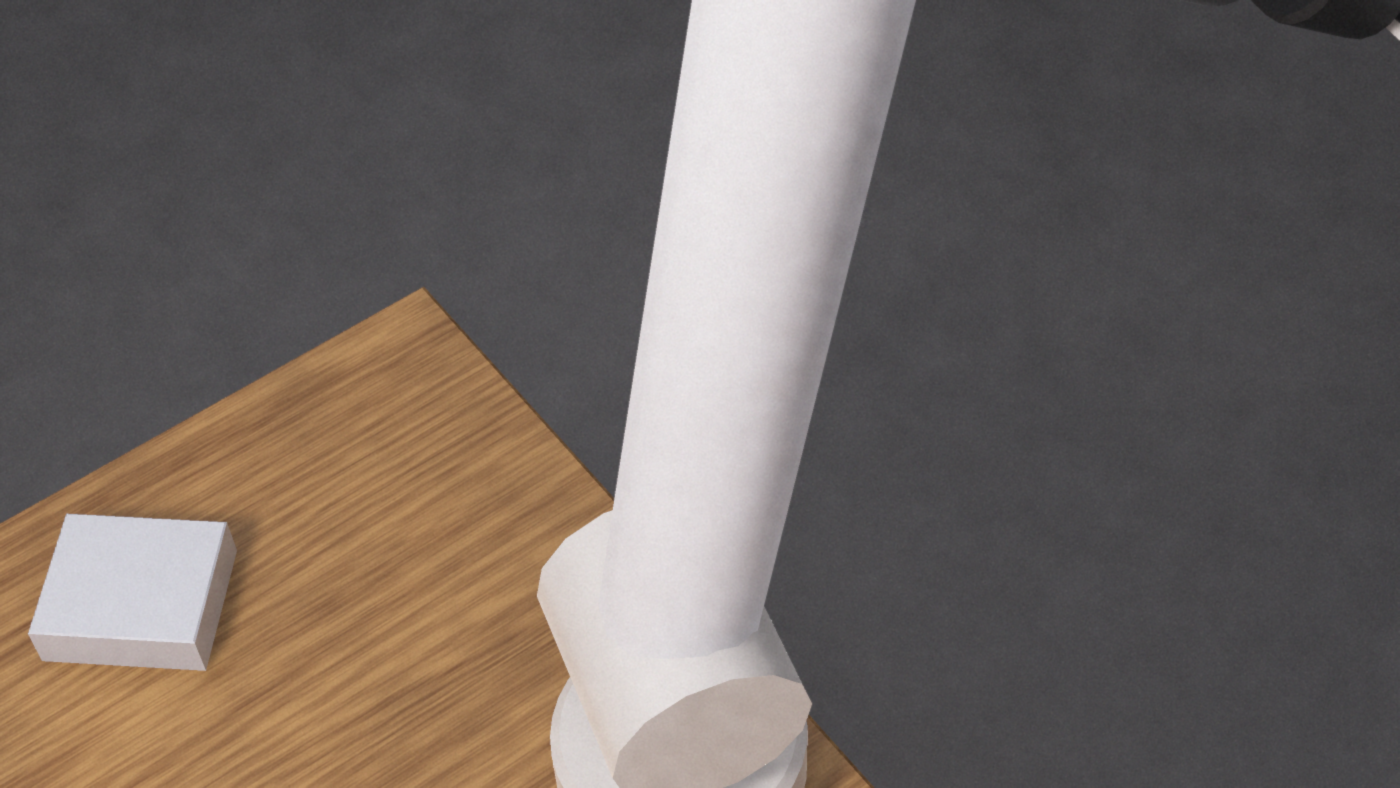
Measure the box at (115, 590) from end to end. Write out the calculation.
True size ≈ 7.6 cm
Endpoints: (43, 586), (224, 597)
Apparent size = √((224 − 43)² + (597 − 586)²) = 181 px
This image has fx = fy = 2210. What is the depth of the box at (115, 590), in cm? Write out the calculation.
Distance from the camera = focal length × true size / apparent size = 2210 × 7.6 / 181 = 92.8 cm
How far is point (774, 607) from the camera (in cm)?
175.9
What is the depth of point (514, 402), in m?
1.019
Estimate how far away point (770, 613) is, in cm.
175.6
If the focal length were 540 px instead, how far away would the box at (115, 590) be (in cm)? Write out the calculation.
Distance from the camera = focal length × true size / apparent size = 540 × 7.6 / 181 = 22.7 cm
